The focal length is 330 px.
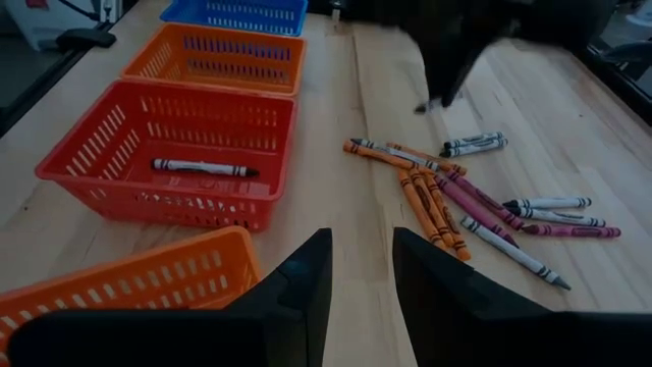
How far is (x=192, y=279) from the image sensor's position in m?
0.196

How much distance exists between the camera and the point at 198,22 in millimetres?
432

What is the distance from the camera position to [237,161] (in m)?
0.302

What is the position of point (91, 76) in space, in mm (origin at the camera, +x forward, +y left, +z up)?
(363, 262, 119)

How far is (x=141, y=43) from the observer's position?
0.423 m

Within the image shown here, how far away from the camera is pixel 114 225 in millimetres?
244

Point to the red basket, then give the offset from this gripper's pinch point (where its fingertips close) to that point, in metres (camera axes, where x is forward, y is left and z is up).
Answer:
(121, 167), offset (0.161, 0.181, 0.033)

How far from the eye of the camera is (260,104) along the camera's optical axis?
0.285 metres

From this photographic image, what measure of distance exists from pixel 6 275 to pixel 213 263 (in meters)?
0.139

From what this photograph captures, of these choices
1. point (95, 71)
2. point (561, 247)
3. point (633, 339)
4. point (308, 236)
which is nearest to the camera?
point (633, 339)

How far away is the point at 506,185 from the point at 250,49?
30.2 centimetres

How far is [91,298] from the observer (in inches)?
6.69

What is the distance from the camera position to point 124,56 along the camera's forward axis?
39.8 centimetres

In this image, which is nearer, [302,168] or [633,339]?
[633,339]

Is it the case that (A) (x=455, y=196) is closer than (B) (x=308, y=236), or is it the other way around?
(B) (x=308, y=236)

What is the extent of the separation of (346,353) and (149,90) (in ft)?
0.832

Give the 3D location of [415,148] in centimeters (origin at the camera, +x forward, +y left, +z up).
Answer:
(34.7, -9.0, 3.9)

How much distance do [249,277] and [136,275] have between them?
0.059m
